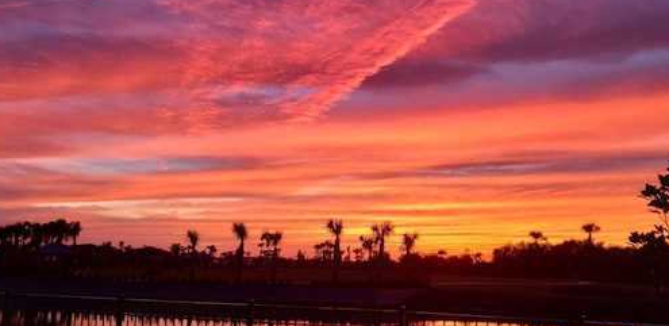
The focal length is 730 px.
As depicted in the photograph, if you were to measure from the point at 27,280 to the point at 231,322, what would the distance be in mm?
65726

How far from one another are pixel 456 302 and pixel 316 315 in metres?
17.9

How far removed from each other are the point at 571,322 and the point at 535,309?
52.7 metres

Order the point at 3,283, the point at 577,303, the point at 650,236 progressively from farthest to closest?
the point at 3,283
the point at 577,303
the point at 650,236

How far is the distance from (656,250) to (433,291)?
59306mm

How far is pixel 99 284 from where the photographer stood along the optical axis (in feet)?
242

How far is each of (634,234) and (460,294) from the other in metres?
56.6

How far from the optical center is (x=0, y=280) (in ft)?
252

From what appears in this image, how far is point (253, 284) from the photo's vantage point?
229 feet

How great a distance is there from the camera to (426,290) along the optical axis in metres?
74.6

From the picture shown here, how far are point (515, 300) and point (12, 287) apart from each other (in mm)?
50273

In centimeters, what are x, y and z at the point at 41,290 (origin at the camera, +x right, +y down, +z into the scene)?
(-2871, 1248, 7283)

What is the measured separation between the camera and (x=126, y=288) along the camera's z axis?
71.7 metres

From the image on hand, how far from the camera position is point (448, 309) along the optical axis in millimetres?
63745

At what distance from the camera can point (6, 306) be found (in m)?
16.7

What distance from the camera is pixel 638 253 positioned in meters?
15.4

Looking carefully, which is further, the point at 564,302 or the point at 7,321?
the point at 564,302

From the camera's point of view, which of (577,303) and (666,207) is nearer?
(666,207)

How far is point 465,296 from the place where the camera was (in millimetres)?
68995

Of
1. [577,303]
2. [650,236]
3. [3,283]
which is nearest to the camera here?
[650,236]

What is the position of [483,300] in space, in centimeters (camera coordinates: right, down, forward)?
(1403, 1301, 6785)

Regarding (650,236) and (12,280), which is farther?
(12,280)

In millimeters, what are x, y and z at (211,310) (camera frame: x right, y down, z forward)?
(-7974, 9586, 47666)
